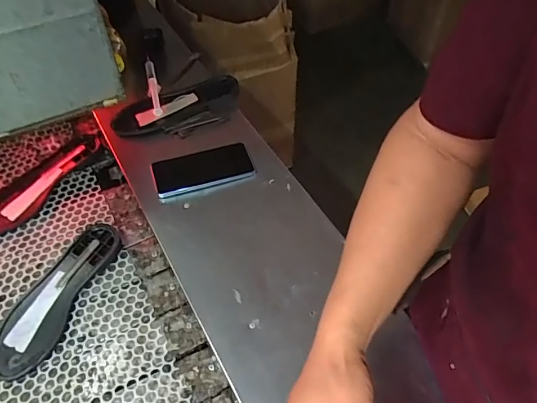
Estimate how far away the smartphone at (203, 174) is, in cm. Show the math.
Opposite edges: (154, 183), (250, 158)
Actual span across the line of sight ≈ 16.4 cm
Apparent span = √((250 − 154)² + (183 − 158)²) = 99 px
Focal length ≈ 420 px
Depth = focal length × actual span / apparent span = 420 × 16.4 / 99 = 69.6 cm
